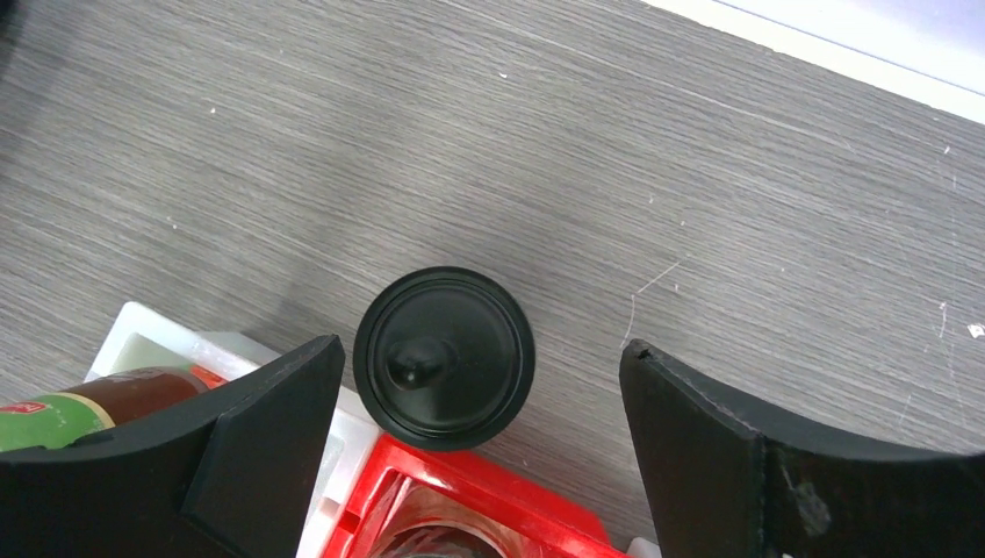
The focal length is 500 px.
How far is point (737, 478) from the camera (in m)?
0.08
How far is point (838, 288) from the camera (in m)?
0.27
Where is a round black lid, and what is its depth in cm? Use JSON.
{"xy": [443, 351], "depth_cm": 13.2}
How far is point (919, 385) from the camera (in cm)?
25.8
